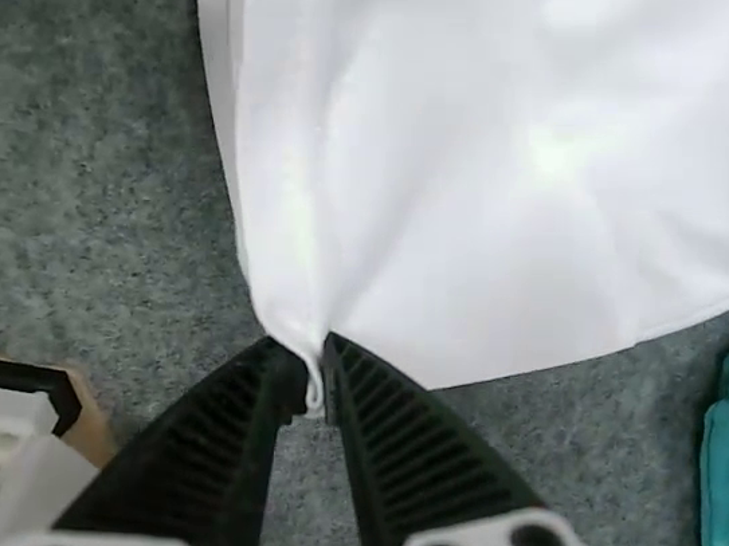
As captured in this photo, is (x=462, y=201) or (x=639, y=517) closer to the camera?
(x=462, y=201)

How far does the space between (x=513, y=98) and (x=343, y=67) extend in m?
0.05

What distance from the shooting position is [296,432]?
19.2 cm

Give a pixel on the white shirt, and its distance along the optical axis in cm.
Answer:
(494, 154), 16.8 cm

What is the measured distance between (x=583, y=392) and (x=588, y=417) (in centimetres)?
1.1

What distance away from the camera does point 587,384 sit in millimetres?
205

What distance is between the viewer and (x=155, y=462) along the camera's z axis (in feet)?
0.30

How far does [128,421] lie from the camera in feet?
0.59

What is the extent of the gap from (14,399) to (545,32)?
172 millimetres

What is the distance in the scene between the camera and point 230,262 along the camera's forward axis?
170 mm

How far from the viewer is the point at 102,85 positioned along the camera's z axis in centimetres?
15.0

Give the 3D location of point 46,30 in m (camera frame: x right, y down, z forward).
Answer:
(-0.076, -0.058, 0.143)

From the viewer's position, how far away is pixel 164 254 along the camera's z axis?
0.17 m

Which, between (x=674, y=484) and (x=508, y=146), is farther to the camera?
(x=674, y=484)

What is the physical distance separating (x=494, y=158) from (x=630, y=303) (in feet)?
0.22

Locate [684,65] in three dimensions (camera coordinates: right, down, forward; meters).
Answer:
(0.090, -0.059, 0.173)

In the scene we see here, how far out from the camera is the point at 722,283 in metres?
0.20

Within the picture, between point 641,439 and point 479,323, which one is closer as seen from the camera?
point 479,323
